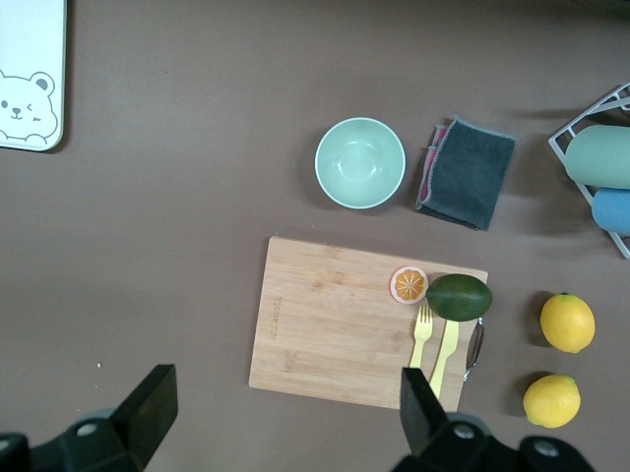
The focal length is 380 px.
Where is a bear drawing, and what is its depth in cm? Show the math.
Position in the image: (30, 120)
Edge pixels: (29, 79), (29, 142)
Size in pixels = 142 − 79 = 63 px
Physical size ≈ 8.9 cm
Distance = focal length × physical size / size in pixels = 380 × 8.9 / 63 = 53.7 cm
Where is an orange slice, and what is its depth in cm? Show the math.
Position in the image: (409, 280)
Edge pixels: (409, 265), (409, 304)
Size in pixels = 304 − 265 = 39 px
Physical size ≈ 5.8 cm
Distance = focal length × physical size / size in pixels = 380 × 5.8 / 39 = 56.5 cm
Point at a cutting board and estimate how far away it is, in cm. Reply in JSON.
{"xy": [333, 339], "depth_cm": 57.9}
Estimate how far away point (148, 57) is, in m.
0.543
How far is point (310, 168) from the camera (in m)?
0.561
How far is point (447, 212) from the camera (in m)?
0.535
